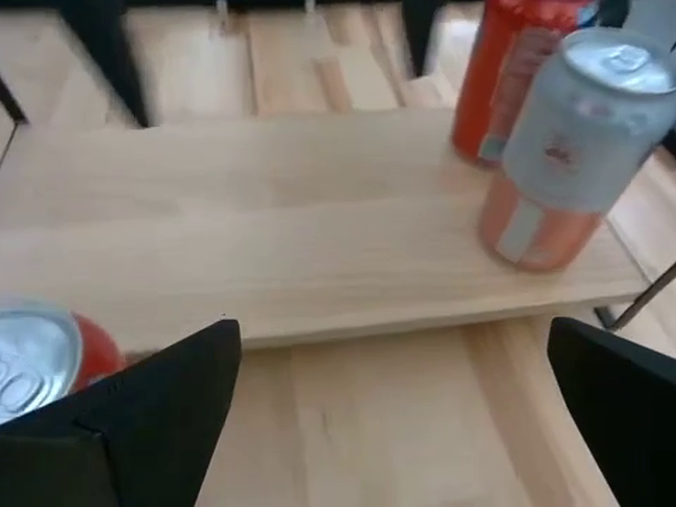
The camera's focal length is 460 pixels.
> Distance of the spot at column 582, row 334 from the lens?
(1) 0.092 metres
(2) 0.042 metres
1
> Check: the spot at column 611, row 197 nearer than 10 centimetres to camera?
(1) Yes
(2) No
2
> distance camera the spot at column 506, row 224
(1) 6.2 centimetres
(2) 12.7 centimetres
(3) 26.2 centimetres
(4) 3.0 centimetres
3
